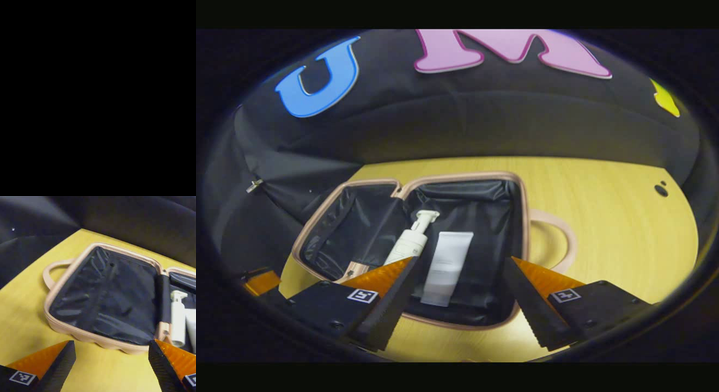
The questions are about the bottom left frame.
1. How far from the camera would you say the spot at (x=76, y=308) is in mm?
It's roughly 296 mm from the lens.
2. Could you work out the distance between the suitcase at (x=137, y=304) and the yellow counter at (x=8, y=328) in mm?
About 283 mm apart.
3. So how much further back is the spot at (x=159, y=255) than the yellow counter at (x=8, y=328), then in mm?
by 332 mm
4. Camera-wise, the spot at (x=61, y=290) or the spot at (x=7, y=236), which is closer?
The spot at (x=61, y=290), by the look of it.
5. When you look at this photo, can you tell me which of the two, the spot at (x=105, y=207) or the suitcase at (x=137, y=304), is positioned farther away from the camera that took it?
The spot at (x=105, y=207) is further away.
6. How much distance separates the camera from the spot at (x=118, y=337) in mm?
262 mm from the camera.
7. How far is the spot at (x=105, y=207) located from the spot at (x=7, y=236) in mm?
approx 436 mm
